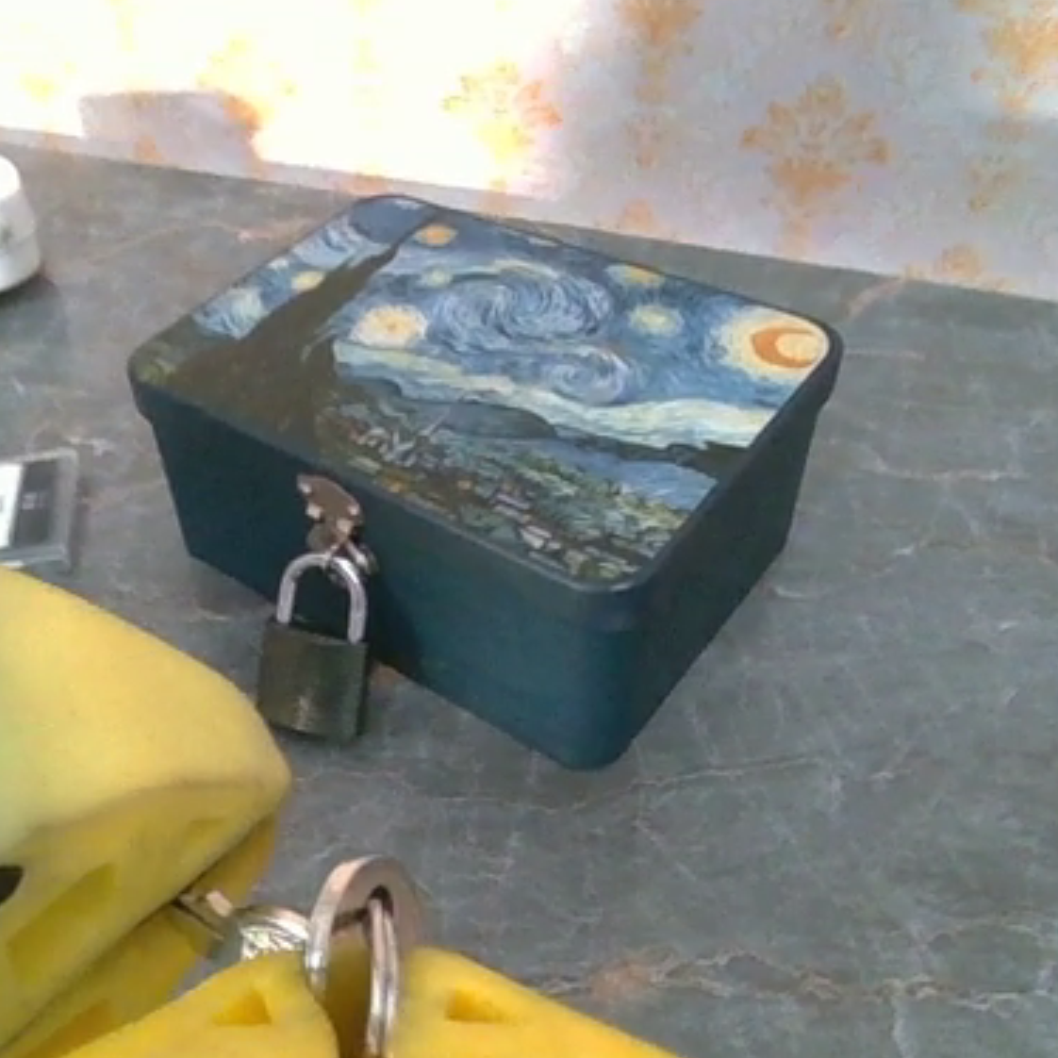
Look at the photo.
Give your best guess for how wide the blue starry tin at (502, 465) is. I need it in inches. 7.3 inches.
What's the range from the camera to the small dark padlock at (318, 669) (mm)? 306 millimetres.
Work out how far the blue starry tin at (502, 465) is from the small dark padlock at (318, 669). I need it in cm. 7.6 centimetres.
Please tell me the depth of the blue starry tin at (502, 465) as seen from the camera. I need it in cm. 28.0 centimetres.
